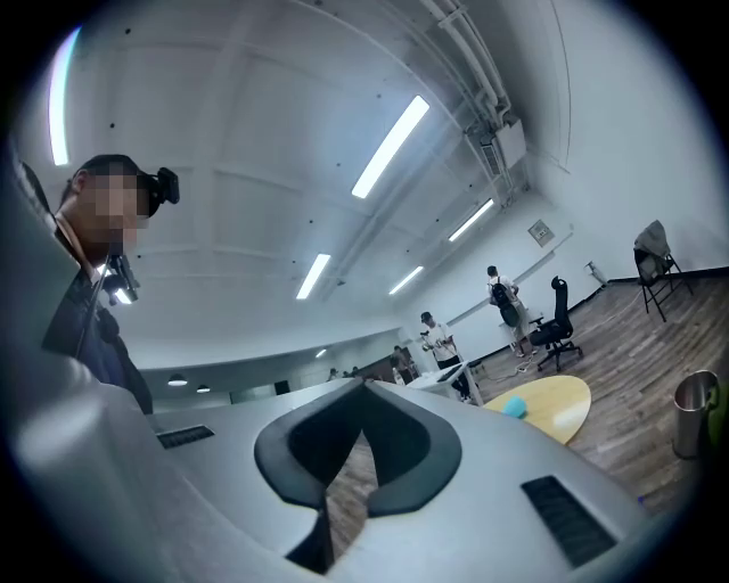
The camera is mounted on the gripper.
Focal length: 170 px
> Estimate the distance between the camera and point (319, 296). Tell me briefly.
Roughly 540 cm from the viewpoint.
> Is point (248, 254) less than 700 cm away from where the picture was taken? Answer yes or no.
yes
> Need depth of point (376, 318) from the camera. Tell me briefly.
Approximately 656 cm.
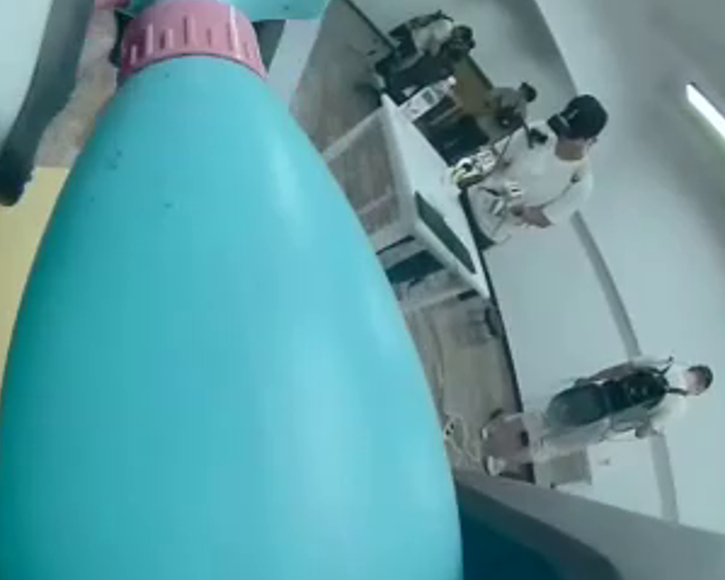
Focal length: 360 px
> Estimate the distance between the camera and point (1, 316). Tell me briefly.
Roughly 29 cm from the viewpoint.
> Is point (457, 348) less than 200 cm away from where the picture was taken? Answer yes or no.
no
> Need depth of point (362, 197) from the camera. Tell me briefly.
Approximately 328 cm.
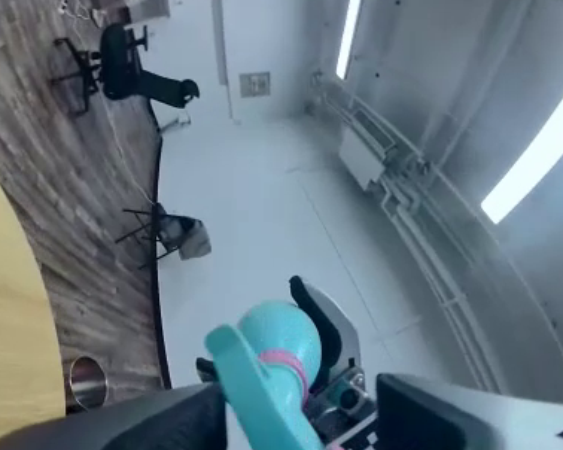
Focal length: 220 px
> Estimate the distance between the camera and point (331, 58). Tell me briefly.
Roughly 410 cm from the viewpoint.
> Is point (323, 192) less than 700 cm away from where the picture was taken? Answer yes or no.
yes
> Need depth of point (402, 280) from the camera. Tell me briefly.
Approximately 271 cm.
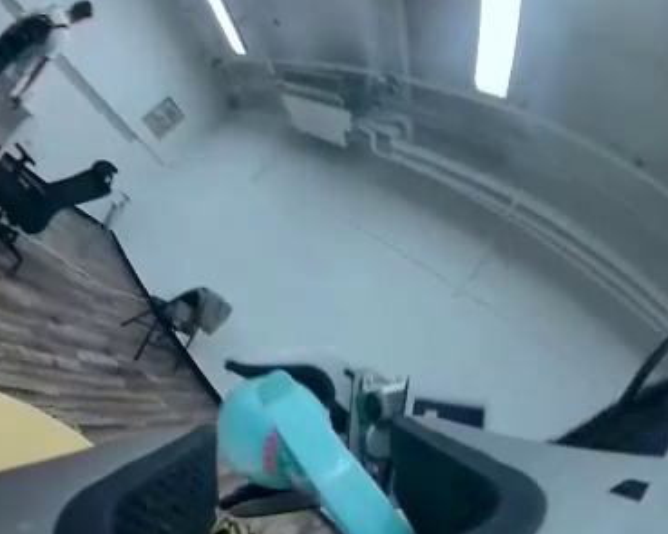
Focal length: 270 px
> Estimate the distance between the camera and point (198, 129). Tell me briefly.
Roughly 462 cm from the viewpoint.
> Is point (134, 315) less than 410 cm away from where the picture was taken? Answer yes or no.
yes
> Need depth of point (111, 324) from the camera. Tell me briefly.
Approximately 209 cm.
